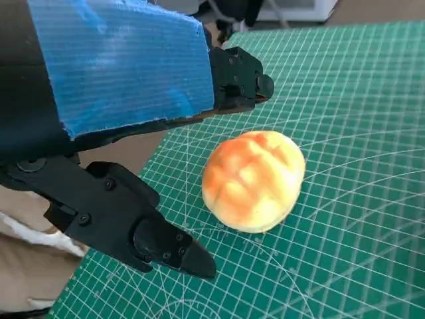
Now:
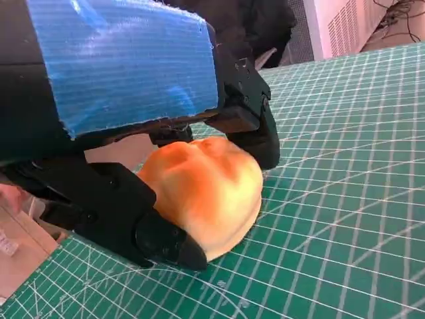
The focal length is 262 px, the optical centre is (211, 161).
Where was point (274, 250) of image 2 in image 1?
[304, 221]
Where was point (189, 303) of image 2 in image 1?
[248, 257]
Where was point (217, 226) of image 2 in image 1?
[274, 216]
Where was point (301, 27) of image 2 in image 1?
out of view
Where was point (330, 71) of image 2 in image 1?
[342, 46]
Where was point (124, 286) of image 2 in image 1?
hidden
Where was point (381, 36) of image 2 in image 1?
out of view
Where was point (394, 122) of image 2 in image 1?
[395, 115]
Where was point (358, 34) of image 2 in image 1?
out of view
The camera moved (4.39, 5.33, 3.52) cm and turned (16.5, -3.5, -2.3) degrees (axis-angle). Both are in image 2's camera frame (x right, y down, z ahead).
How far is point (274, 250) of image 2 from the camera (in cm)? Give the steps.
Same point in image 1: (304, 221)
Lens distortion: small
Without the rotation = (304, 221) rotated by (-16.5, 3.5, 2.3) degrees = (331, 316)
Disparity in y = 316 - 250 = 66 px
Pixels from centre = 316 - 161 = 155 px
Depth = (focal length · move down - pixels from centre · move ahead) / disparity = (262 · 5.33 - 155 · 3.52) / 66 = (1396.46 - 545.6) / 66 = 850.86 / 66 = 12.9 cm
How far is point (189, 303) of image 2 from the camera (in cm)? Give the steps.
Same point in image 1: (248, 257)
Lens distortion: small
Without the rotation = (248, 257) rotated by (-16.5, 3.5, 2.3) degrees = (266, 360)
Disparity in x = 266 - 189 = 77 px
Pixels from centre = 266 - 211 = 55 px
Depth = (focal length · move right - pixels from centre · move ahead) / disparity = (262 · 4.39 - 55 · 3.52) / 77 = (1150.18 - 193.6) / 77 = 956.58 / 77 = 12.4 cm
